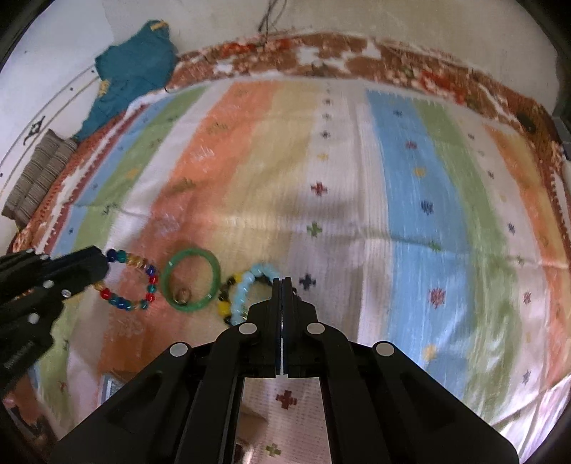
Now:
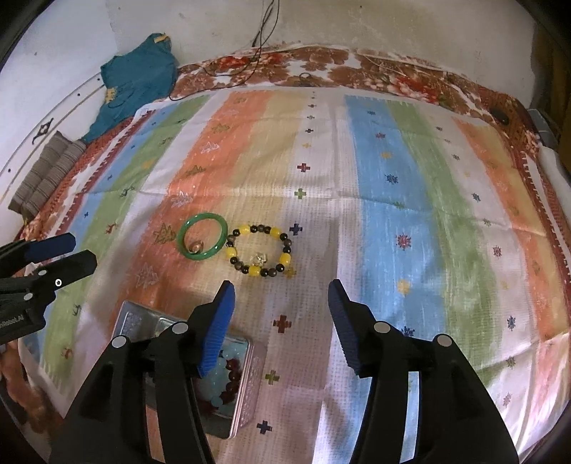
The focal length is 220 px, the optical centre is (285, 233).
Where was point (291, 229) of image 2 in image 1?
[301, 282]
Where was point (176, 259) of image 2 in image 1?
[161, 307]
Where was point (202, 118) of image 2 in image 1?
[197, 115]
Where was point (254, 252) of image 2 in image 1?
hidden
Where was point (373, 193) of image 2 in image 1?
[406, 229]
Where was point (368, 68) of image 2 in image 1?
[390, 59]
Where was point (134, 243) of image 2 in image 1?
[116, 280]
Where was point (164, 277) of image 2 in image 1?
[149, 328]
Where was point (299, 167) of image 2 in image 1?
[313, 188]
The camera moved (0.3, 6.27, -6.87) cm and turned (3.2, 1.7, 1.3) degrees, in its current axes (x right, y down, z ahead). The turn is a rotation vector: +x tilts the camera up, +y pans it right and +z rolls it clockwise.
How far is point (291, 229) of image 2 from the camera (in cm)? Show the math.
Match in image 1: (301, 282)
Lens distortion: small
With the camera's turn undone = (301, 282) rotated by (-3.2, -1.7, -1.3) degrees = (296, 295)
Shift in y = 295 - 229 = 66 px
Pixels from centre = 295 - 233 = 62 px
Depth = (focal length * move down - pixels from centre * move ahead) / shift = (220 * 6.27 - 62 * (-6.87)) / 66 = (1379.4 - (-425.94)) / 66 = 1805.34 / 66 = 27.4 cm
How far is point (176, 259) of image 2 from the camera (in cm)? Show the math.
Match in image 1: (161, 307)
Lens distortion: too large to triangulate
Estimated depth: about 26.7 cm
